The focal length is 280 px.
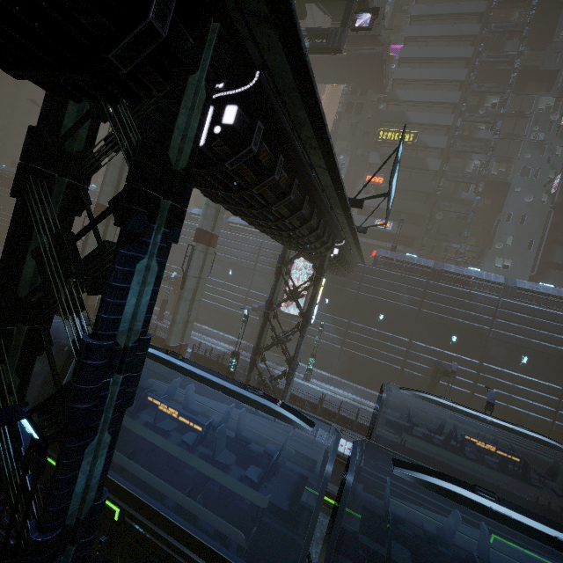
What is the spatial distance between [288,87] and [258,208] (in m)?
3.30

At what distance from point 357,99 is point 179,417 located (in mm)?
48342

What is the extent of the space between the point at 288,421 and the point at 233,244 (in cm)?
2895

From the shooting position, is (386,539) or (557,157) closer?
(386,539)

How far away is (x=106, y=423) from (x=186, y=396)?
4.43 meters

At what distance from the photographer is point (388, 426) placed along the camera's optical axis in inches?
505

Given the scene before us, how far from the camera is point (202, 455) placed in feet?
24.6

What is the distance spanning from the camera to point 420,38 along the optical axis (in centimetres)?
3866

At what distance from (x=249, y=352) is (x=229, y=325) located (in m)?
5.87

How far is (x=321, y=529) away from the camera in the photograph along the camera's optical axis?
11508 millimetres

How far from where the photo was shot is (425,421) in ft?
77.6

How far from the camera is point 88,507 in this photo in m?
4.76

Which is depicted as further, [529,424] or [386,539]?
[529,424]

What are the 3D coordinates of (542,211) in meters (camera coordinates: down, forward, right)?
(-8.69, 34.97, 32.40)

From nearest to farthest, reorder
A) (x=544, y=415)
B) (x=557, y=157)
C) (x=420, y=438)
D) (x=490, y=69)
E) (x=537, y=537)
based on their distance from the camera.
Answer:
(x=537, y=537) → (x=420, y=438) → (x=544, y=415) → (x=557, y=157) → (x=490, y=69)

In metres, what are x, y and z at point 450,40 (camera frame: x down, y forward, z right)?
(-32.11, 37.44, 22.52)

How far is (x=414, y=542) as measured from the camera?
662cm

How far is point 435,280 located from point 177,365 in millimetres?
26294

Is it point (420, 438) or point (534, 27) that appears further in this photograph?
point (534, 27)

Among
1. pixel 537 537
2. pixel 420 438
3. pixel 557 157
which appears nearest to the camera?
pixel 537 537

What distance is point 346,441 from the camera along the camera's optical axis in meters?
15.4

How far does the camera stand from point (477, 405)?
25.2m

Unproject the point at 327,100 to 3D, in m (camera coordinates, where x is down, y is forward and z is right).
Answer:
(-48.61, 75.69, 12.42)
